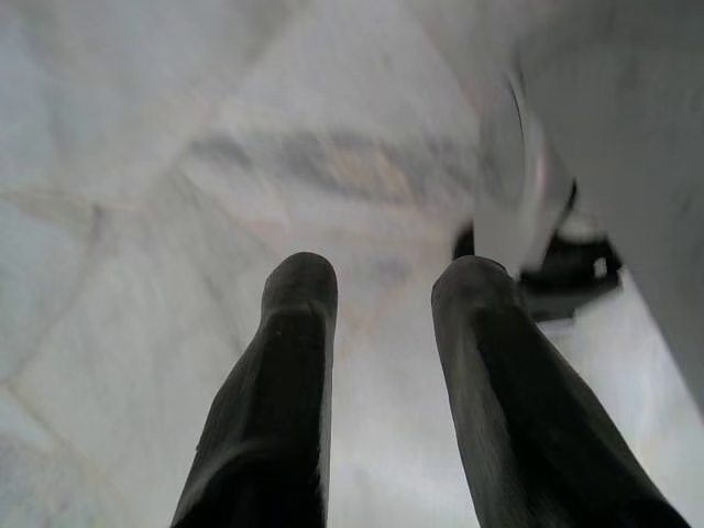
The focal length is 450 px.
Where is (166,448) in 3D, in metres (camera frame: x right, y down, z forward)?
(-0.245, 0.232, 0.568)

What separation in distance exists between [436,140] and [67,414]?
0.590 meters

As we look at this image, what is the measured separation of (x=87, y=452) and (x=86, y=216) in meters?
0.312

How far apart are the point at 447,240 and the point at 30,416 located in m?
0.596

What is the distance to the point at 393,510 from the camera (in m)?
0.526

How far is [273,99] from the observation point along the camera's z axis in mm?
538

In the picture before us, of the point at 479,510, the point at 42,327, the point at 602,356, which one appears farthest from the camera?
the point at 42,327

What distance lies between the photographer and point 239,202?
547 millimetres

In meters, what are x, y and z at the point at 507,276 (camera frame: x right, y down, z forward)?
(0.029, 0.002, 0.087)

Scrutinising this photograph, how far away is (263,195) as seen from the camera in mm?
542

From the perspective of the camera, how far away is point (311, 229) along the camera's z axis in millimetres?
535

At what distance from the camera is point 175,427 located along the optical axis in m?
0.566

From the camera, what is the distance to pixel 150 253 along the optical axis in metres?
0.566

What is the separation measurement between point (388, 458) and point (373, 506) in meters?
0.062

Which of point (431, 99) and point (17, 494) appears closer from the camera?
point (431, 99)

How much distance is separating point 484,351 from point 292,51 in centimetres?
54.8

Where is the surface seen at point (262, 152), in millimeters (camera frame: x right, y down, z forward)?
(-116, -140, 541)

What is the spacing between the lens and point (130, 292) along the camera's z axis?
0.572 m

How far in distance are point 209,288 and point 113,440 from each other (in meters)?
0.241

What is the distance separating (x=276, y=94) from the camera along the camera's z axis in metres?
0.537

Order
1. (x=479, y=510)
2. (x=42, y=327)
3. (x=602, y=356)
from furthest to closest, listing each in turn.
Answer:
(x=42, y=327) > (x=602, y=356) > (x=479, y=510)

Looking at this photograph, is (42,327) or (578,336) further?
(42,327)
